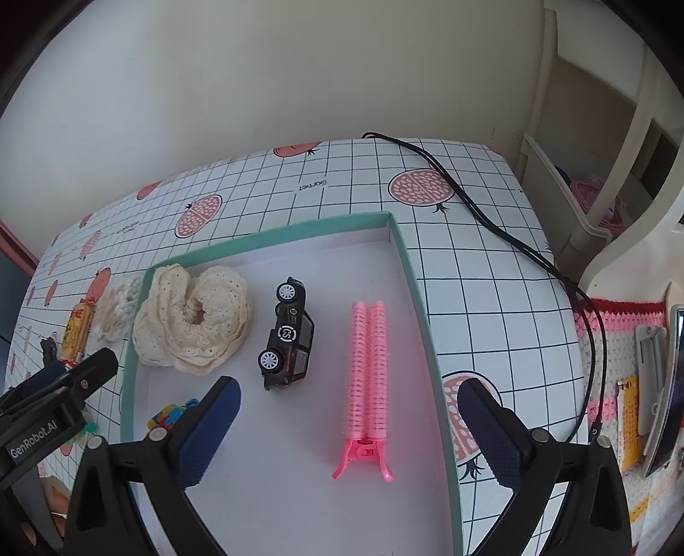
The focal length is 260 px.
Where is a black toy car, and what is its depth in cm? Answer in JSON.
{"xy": [283, 362], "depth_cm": 14.0}
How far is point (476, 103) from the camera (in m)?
0.27
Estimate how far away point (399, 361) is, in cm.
16.1
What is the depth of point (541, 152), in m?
0.24
